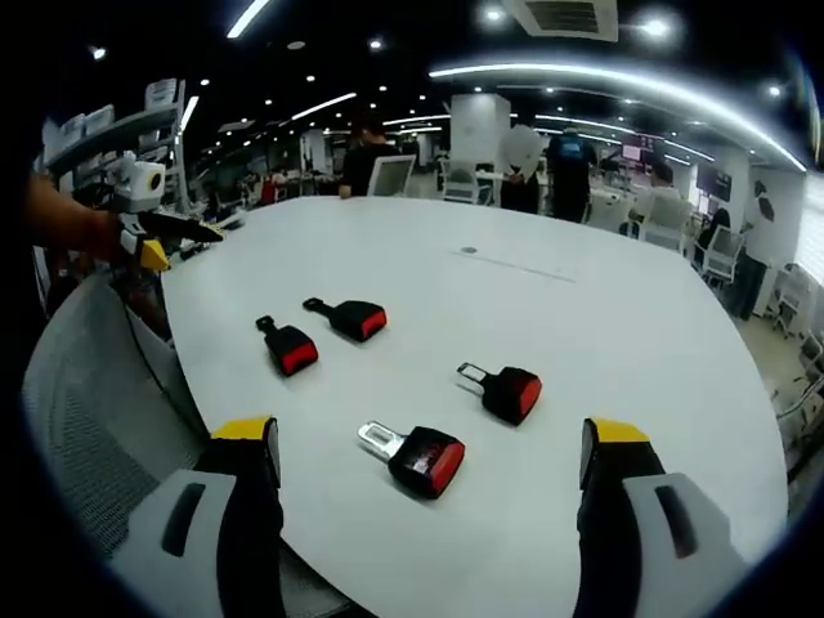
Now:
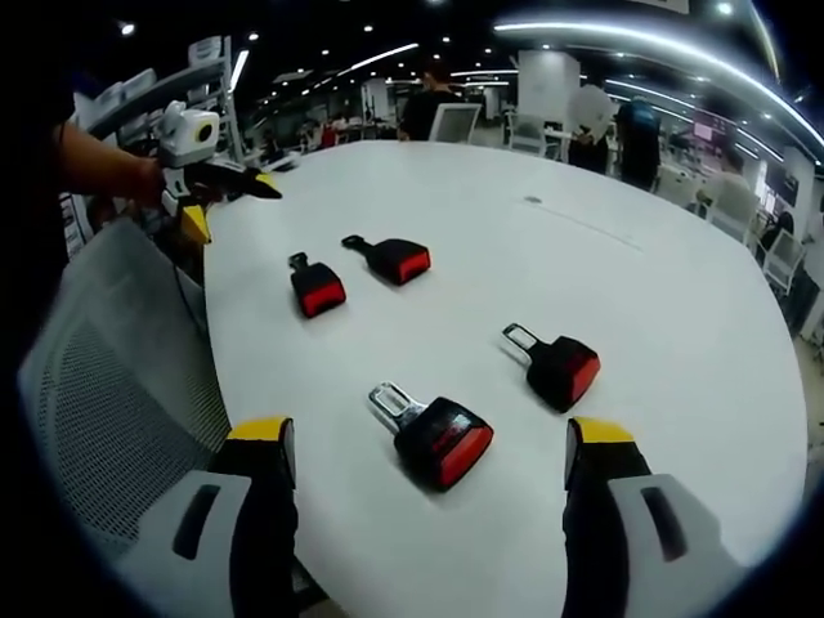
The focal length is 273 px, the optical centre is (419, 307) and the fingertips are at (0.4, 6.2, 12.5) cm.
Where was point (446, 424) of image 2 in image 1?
[427, 445]
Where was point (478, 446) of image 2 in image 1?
[455, 459]
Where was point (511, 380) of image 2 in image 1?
[470, 407]
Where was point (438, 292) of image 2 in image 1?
[397, 345]
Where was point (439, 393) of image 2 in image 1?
[415, 424]
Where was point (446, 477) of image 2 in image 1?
[435, 486]
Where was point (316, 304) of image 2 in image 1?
[293, 363]
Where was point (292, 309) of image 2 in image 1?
[271, 369]
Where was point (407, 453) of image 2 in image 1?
[399, 474]
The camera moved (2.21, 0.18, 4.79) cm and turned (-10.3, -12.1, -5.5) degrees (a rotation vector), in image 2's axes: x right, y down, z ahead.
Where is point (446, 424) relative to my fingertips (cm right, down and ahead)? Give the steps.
In image 1: (427, 445)
Lens distortion: too large to triangulate
Estimated depth ≈ 15.3 cm
Right of the camera ≈ 1.6 cm
Down from the camera ≈ 7.0 cm
Offset = (right, down, depth) − fingertips = (1.6, 7.0, 15.3) − (0.4, 6.2, 12.5) = (1.2, 0.8, 2.8) cm
Between the fingers? no
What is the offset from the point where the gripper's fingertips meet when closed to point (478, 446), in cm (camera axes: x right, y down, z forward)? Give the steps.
In image 1: (455, 459)
Lens distortion: too large to triangulate
Estimated depth ≈ 14.7 cm
Right of the camera ≈ 3.6 cm
Down from the camera ≈ 8.4 cm
Offset = (right, down, depth) − fingertips = (3.6, 8.4, 14.7) − (0.4, 6.2, 12.5) = (3.2, 2.2, 2.2) cm
Between the fingers? no
